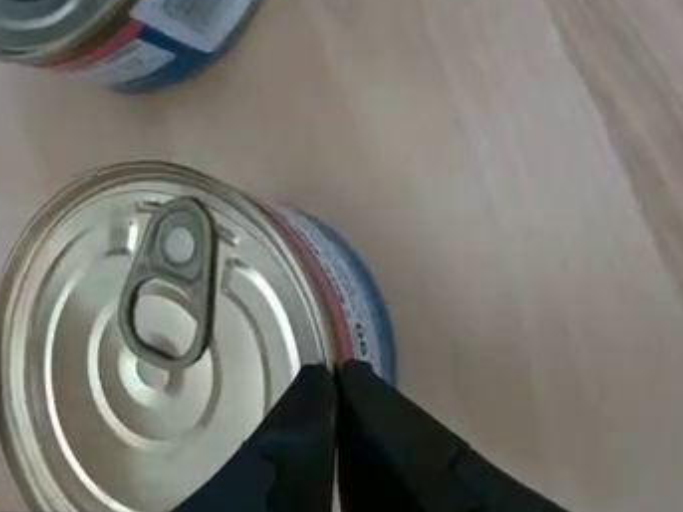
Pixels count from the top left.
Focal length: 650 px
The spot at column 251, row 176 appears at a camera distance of 6.4 inches.
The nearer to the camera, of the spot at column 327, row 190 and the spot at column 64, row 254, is the spot at column 64, row 254.
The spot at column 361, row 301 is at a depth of 5.2 inches.
